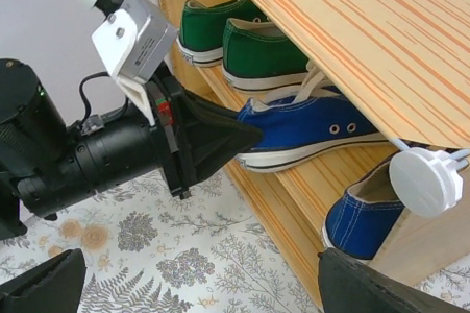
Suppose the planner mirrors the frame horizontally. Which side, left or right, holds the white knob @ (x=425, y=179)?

left

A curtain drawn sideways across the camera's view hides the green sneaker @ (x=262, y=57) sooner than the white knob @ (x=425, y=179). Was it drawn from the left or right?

left

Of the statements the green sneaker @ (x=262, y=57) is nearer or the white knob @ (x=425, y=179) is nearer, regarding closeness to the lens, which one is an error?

the green sneaker is nearer

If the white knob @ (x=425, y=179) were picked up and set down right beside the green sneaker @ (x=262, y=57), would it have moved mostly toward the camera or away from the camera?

away from the camera

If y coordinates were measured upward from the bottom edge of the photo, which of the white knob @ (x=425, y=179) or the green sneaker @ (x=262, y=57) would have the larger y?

the green sneaker

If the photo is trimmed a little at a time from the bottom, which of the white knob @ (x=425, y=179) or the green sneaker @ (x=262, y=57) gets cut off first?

the white knob

